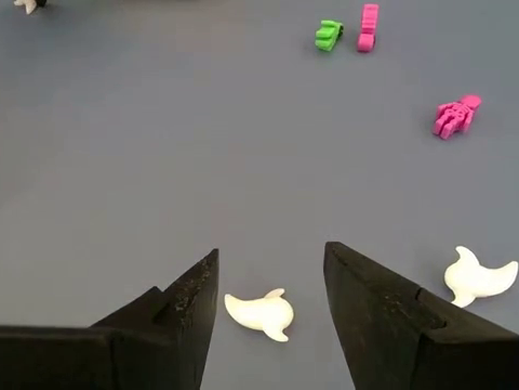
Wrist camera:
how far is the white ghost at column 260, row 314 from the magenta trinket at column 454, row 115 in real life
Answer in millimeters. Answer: 164mm
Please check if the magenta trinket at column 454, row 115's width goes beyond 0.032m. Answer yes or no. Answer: no
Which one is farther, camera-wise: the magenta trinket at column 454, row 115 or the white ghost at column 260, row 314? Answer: the magenta trinket
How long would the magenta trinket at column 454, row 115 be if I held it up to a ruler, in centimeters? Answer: 2.8cm
